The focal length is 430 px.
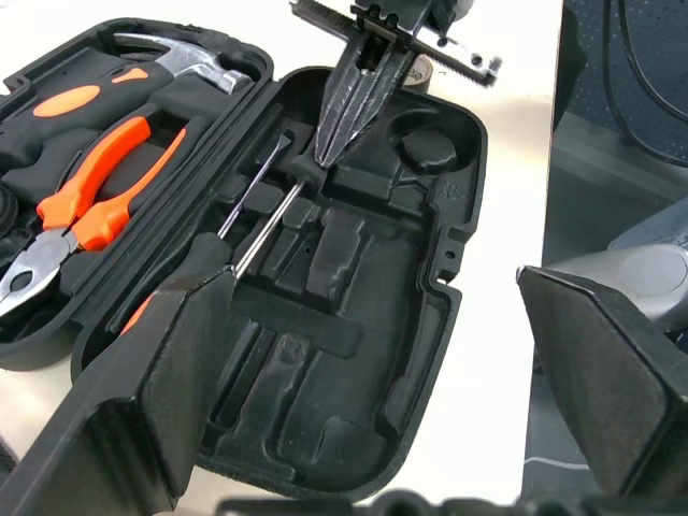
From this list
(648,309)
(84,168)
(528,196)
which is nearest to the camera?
(84,168)

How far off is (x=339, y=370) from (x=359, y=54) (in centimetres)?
16.2

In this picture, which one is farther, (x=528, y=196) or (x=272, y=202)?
(x=528, y=196)

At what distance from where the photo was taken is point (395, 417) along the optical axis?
165 millimetres

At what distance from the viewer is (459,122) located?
0.27 meters

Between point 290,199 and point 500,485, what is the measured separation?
0.536 feet

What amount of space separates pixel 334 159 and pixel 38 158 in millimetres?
160

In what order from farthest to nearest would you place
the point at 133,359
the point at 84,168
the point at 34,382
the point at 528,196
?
1. the point at 528,196
2. the point at 84,168
3. the point at 34,382
4. the point at 133,359

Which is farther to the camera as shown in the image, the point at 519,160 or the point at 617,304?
the point at 519,160

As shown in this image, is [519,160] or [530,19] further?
[530,19]

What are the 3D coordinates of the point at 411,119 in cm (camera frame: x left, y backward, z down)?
(-4.4, -27.4, -9.0)

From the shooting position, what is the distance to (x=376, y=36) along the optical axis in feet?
0.72

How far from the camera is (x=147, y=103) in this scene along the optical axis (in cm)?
25.3

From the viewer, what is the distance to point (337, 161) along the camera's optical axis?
0.786ft

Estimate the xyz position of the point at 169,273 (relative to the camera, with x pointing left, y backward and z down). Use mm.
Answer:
(80, -196, 7)

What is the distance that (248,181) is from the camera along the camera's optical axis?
0.23m

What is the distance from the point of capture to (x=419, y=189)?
0.25 metres

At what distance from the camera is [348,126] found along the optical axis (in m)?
0.23

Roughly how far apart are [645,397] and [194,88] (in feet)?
0.92

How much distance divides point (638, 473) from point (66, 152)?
27.0cm

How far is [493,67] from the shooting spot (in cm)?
22.2

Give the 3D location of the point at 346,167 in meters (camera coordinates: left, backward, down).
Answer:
(-0.002, -0.240, -0.052)

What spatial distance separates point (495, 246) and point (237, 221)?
144mm
